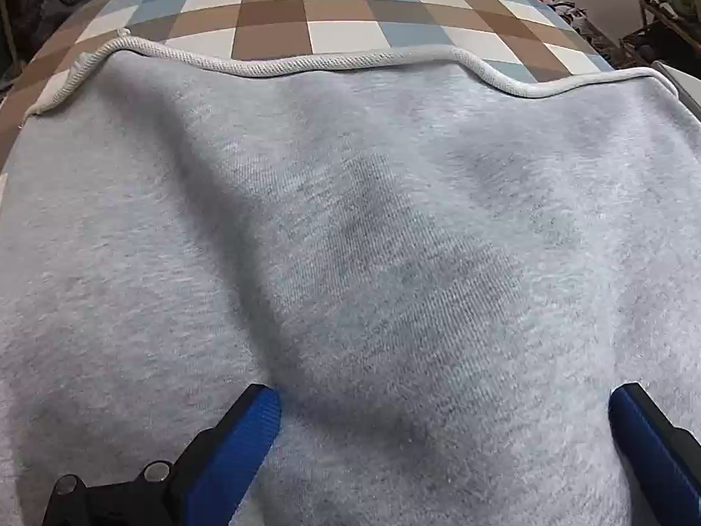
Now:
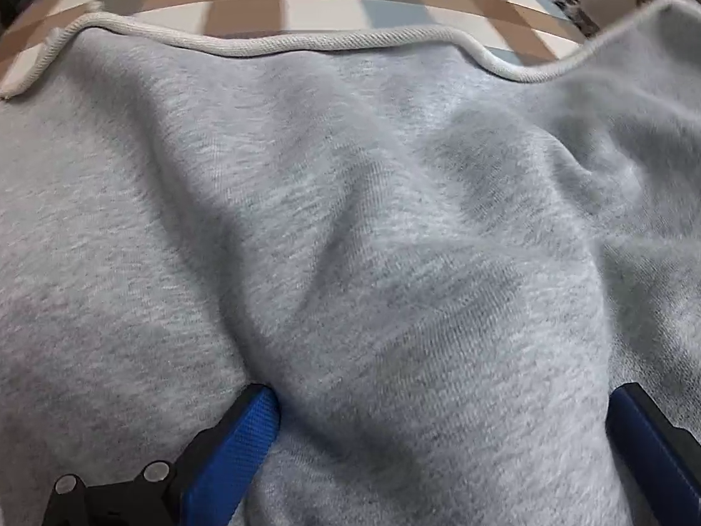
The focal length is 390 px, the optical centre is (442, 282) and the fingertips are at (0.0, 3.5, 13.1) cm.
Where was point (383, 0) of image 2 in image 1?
[397, 23]
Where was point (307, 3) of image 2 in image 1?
[326, 27]
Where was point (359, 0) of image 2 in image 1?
[375, 23]
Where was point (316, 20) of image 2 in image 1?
[334, 42]
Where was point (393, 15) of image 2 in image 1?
[408, 35]
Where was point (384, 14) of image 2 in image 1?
[399, 34]
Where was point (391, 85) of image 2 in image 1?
[401, 99]
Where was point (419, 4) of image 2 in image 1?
[433, 24]
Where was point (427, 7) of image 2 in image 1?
[441, 27]
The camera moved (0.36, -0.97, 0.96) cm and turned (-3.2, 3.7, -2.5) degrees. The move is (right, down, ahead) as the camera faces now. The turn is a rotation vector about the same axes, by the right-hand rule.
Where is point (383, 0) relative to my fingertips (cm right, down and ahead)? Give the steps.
In image 1: (397, 23)
Lens distortion: too large to triangulate
Depth ~ 22.5 cm
Right of the camera ~ -4.3 cm
Down from the camera ~ -20.4 cm
From the fingertips = (right, down, depth) - fingertips = (-4.3, -20.4, 22.5) - (0.0, 3.5, 13.1) = (-4.3, -23.9, 9.4) cm
Between the fingers? no
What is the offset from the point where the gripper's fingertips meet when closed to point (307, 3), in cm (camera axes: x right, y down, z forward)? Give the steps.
In image 1: (326, 27)
Lens distortion: too large to triangulate
Depth ~ 19.6 cm
Right of the camera ~ -8.9 cm
Down from the camera ~ -18.4 cm
From the fingertips = (right, down, depth) - fingertips = (-8.9, -18.4, 19.6) - (0.0, 3.5, 13.1) = (-8.9, -21.9, 6.5) cm
Between the fingers? no
